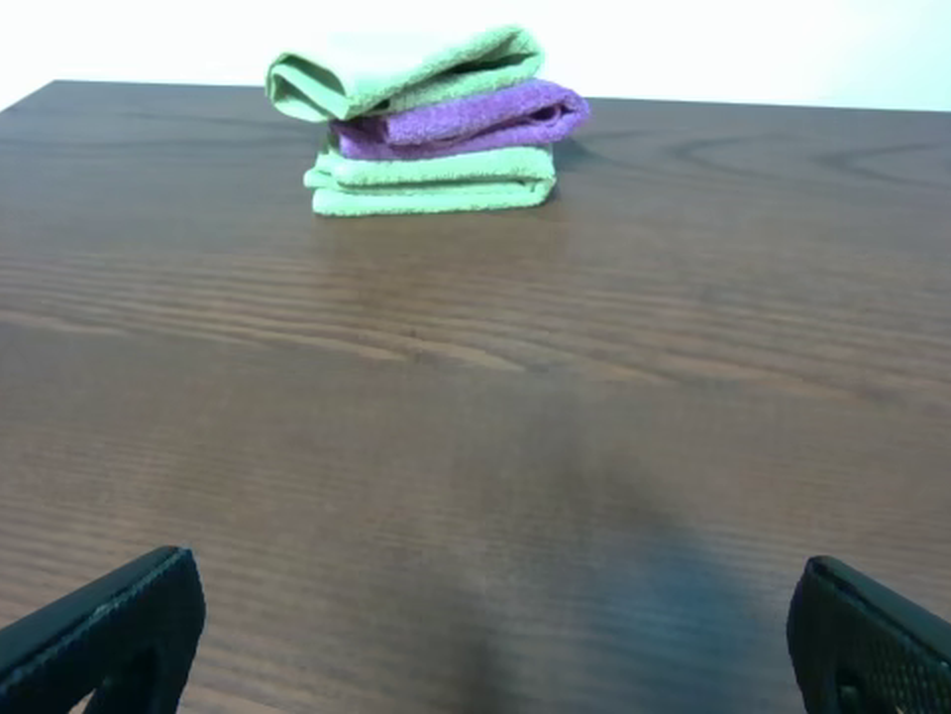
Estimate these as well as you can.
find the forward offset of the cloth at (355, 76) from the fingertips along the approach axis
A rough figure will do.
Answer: Roughly 12in ahead of the tips.
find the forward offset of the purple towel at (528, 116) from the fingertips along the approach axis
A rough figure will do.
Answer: Roughly 15in ahead of the tips.
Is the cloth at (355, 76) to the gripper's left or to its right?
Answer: Left for the cloth at (355, 76).
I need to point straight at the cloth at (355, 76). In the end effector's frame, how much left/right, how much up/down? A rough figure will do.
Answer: Move 3in left and 2in up.
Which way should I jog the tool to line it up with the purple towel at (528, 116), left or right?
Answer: I'm going with right.
